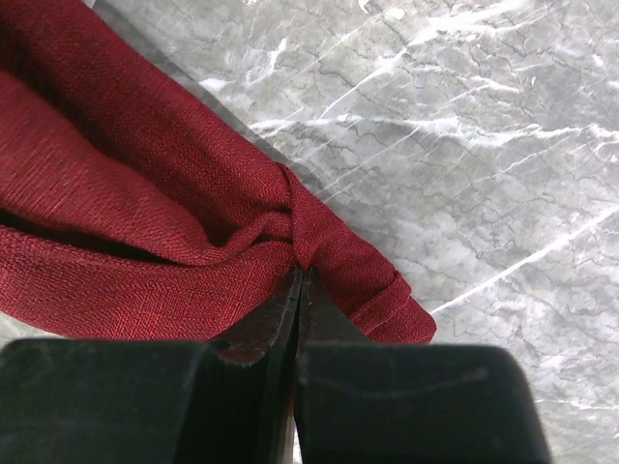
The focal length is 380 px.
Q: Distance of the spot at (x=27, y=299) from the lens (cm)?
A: 12.6
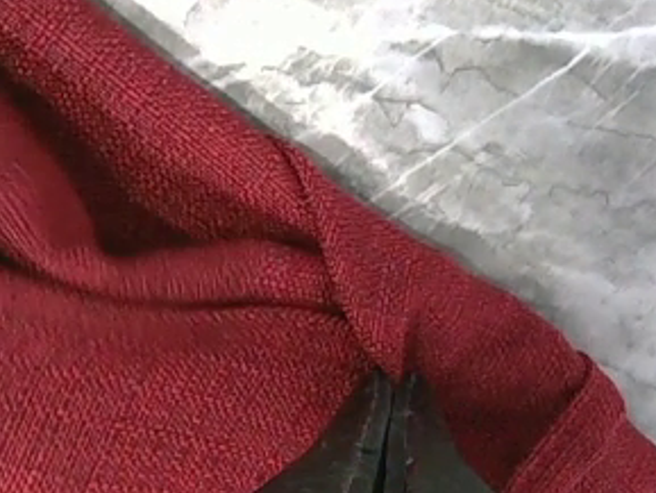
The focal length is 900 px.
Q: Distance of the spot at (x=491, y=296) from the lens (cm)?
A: 14.9
